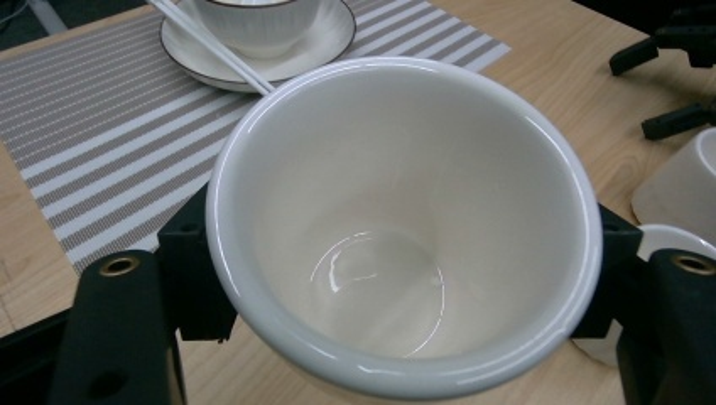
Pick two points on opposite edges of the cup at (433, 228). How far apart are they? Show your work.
Physical span ≈ 7.9 cm
Endpoints: (206, 228), (602, 228)
Apparent span = 602 − 206 = 396 px
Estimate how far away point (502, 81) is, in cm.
37.0
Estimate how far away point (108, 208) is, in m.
0.261
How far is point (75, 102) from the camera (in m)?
0.319
